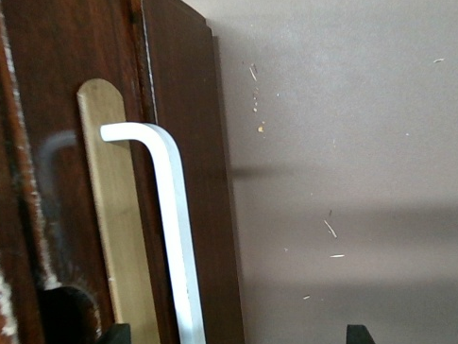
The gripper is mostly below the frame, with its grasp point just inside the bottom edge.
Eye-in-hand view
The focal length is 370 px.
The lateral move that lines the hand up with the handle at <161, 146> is 3.3 cm to the left.
